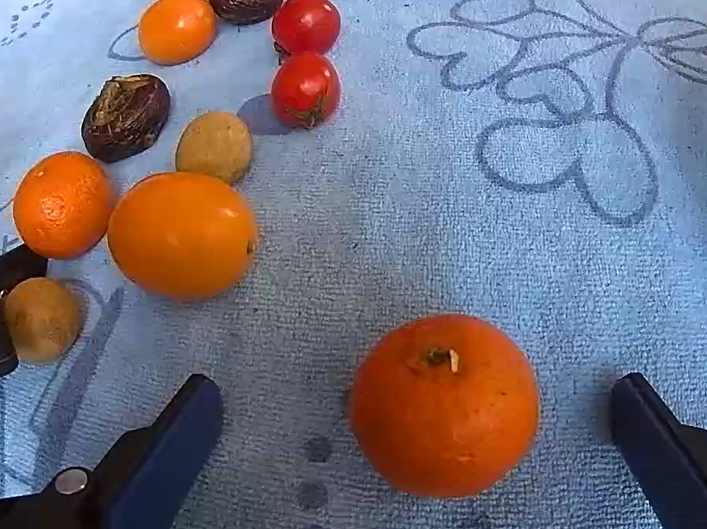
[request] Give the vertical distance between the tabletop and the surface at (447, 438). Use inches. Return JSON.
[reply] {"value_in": 1.1}
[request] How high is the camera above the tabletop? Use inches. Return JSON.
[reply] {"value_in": 4.5}
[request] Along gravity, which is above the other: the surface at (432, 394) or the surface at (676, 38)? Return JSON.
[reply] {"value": "surface at (432, 394)"}
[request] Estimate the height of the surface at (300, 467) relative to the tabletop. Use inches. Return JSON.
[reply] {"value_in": 0.0}
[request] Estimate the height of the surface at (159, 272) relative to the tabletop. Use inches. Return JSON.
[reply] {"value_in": 0.8}
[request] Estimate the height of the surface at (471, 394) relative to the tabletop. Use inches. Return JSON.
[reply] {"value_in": 1.2}
